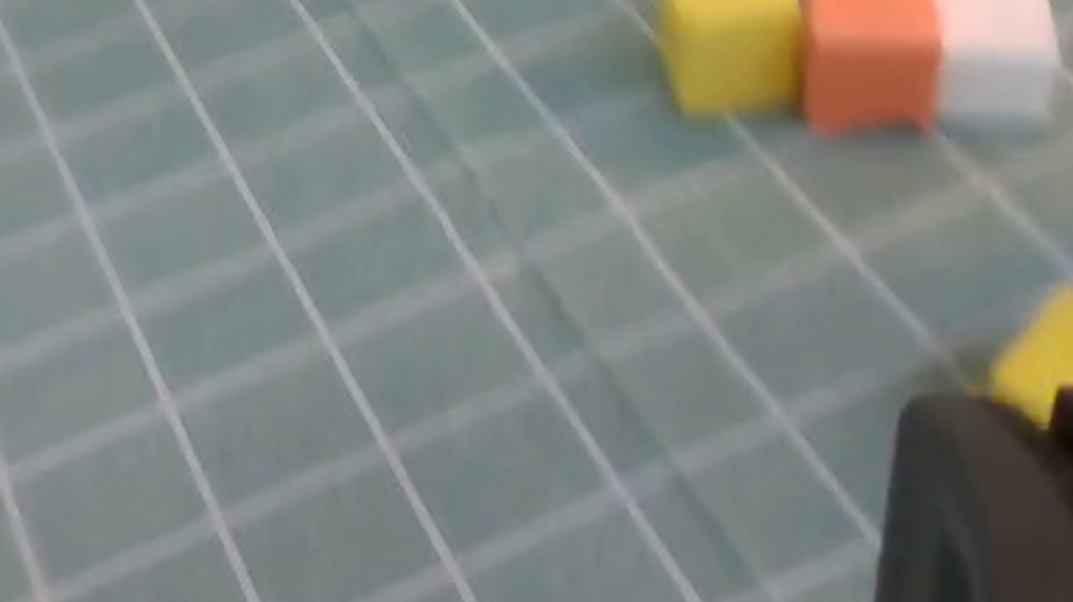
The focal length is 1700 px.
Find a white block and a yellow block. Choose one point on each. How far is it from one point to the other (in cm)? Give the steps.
White block: pixel (998, 37), depth ≈ 51.1 cm
Yellow block: pixel (732, 12), depth ≈ 51.9 cm
Offset across the image ≈ 7.7 cm
Depth offset = 51.9 - 51.1 = 0.8 cm
Distance = √(offset across the image² + depth offset²) = √(7.7² + 0.8²) = 7.7 cm
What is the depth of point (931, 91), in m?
0.52
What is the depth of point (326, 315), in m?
0.51
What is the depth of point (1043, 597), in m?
0.09
